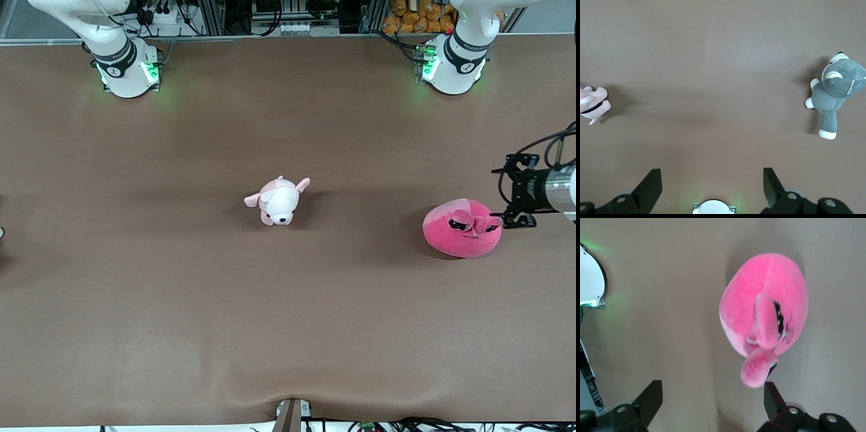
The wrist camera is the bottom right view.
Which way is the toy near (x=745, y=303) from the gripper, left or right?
right
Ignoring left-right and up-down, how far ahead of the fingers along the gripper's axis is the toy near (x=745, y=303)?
83 mm
